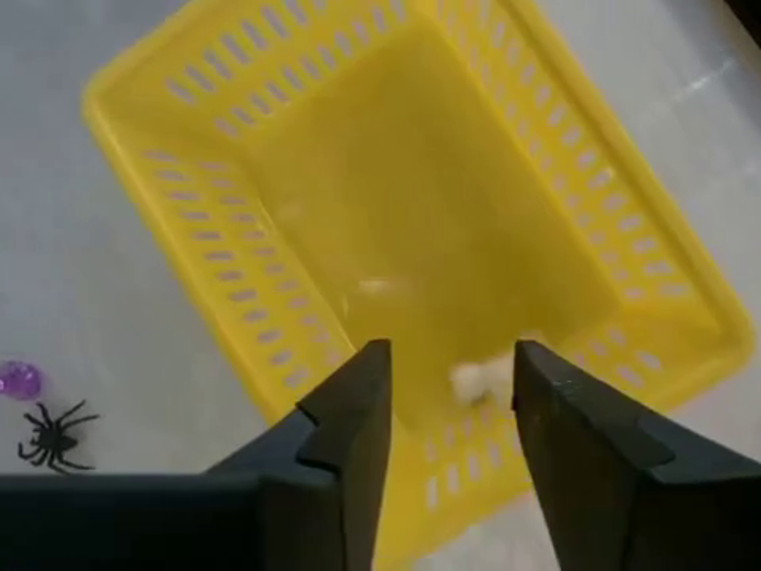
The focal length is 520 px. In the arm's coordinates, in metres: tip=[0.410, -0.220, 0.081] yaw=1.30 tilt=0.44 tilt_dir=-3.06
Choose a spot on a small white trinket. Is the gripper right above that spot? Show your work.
Small white trinket: pixel (478, 378)
Where the gripper would land: (478, 347)
Offset right in the picture ≈ 0.000 m
Offset up in the picture ≈ -0.009 m
Picture right, in the arm's axes = (cos(yaw), sin(yaw)) = (cos(1.30), sin(1.30)) = (0.267, 0.964)
Picture up, in the arm's axes = (-sin(yaw), cos(yaw)) = (-0.964, 0.267)
Move = offset right × picture right + offset up × picture up = 0.000 × (0.267, 0.964) + (-0.009) × (-0.964, 0.267) = (0.009, -0.002) m
Goal = tip + move = (0.410, -0.220) + (0.009, -0.002) = (0.419, -0.222) m
Length of the move = √(0.009² + (-0.002)²) = 0.009 m
Lined up (within 0.02 m)? 0.009 < 0.02, so yes
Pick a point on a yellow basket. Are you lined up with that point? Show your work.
Yellow basket: pixel (435, 224)
Where the gripper would land: (478, 347)
Offset right in the picture ≈ -0.015 m
Offset up in the picture ≈ 0.044 m
Picture right, in the arm's axes = (cos(yaw), sin(yaw)) = (cos(1.30), sin(1.30)) = (0.267, 0.964)
Picture up, in the arm's axes = (-sin(yaw), cos(yaw)) = (-0.964, 0.267)
Move = offset right × picture right + offset up × picture up = -0.015 × (0.267, 0.964) + 0.044 × (-0.964, 0.267) = (-0.046, -0.003) m
Goal = tip + move = (0.410, -0.220) + (-0.046, -0.003) = (0.364, -0.223) m
Length of the move = √((-0.046)² + (-0.003)²) = 0.046 m
Lined up (within 0.02 m)? 0.046 ≥ 0.02, so no
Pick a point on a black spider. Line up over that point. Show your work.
Black spider: pixel (56, 436)
Where the gripper would land: (478, 347)
Offset right in the picture ≈ -0.168 m
Offset up in the picture ≈ -0.038 m
Picture right, in the arm's axes = (cos(yaw), sin(yaw)) = (cos(1.30), sin(1.30)) = (0.267, 0.964)
Picture up, in the arm's axes = (-sin(yaw), cos(yaw)) = (-0.964, 0.267)
Move = offset right × picture right + offset up × picture up = -0.168 × (0.267, 0.964) + (-0.038) × (-0.964, 0.267) = (-0.008, -0.172) m
Goal = tip + move = (0.410, -0.220) + (-0.008, -0.172) = (0.402, -0.392) m
Length of the move = √((-0.008)² + (-0.172)²) = 0.172 m
Lined up already (within 0.02 m)? 0.172 ≥ 0.02, so no
